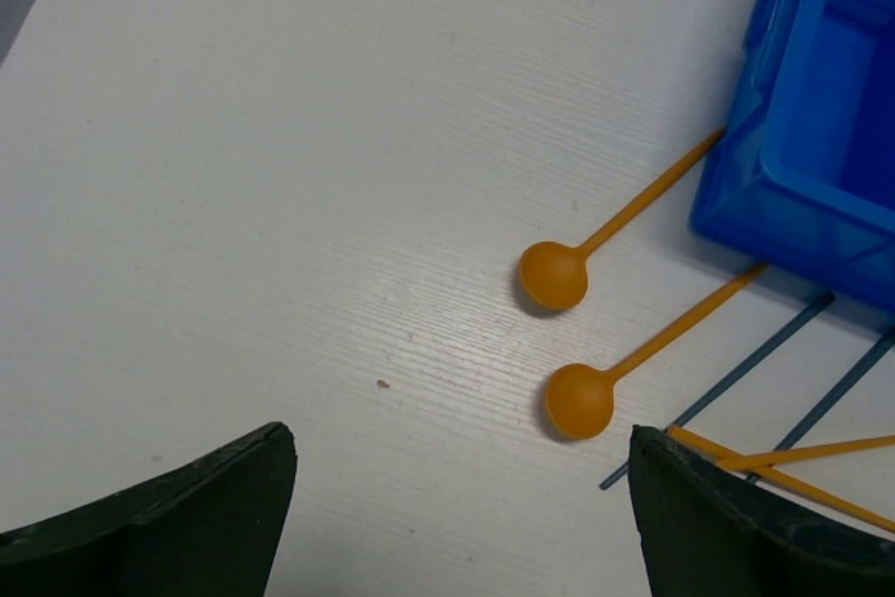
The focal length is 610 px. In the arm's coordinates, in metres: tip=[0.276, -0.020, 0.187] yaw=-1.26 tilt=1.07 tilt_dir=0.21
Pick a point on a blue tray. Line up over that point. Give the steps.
Blue tray: pixel (846, 86)
Spot straight below the gripper: (415, 459)
Gap right in the image ≈ 0.273 m
Gap up in the image ≈ 0.237 m
Image right, in the arm's axes = (cos(yaw), sin(yaw)) = (cos(-1.26), sin(-1.26)) = (0.306, -0.952)
Image up, in the arm's axes = (-sin(yaw), cos(yaw)) = (0.952, 0.306)
Move = gap right × image right + gap up × image up = 0.273 × (0.306, -0.952) + 0.237 × (0.952, 0.306) = (0.309, -0.187) m
Target = tip + move = (0.276, -0.020) + (0.309, -0.187) = (0.585, -0.207) m
Distance to move = √(0.309² + (-0.187)²) = 0.361 m
Lined up already (within 0.02 m)? 0.361 ≥ 0.02, so no
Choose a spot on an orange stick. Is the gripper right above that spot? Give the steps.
Orange stick: pixel (797, 486)
Spot straight below the gripper: (415, 459)
Gap right in the image ≈ 0.219 m
Gap up in the image ≈ -0.016 m
Image right, in the arm's axes = (cos(yaw), sin(yaw)) = (cos(-1.26), sin(-1.26)) = (0.306, -0.952)
Image up, in the arm's axes = (-sin(yaw), cos(yaw)) = (0.952, 0.306)
Move = gap right × image right + gap up × image up = 0.219 × (0.306, -0.952) + (-0.016) × (0.952, 0.306) = (0.052, -0.213) m
Target = tip + move = (0.276, -0.020) + (0.052, -0.213) = (0.328, -0.233) m
Distance to move = √(0.052² + (-0.213)²) = 0.219 m
Lined up (within 0.02 m)? 0.219 ≥ 0.02, so no
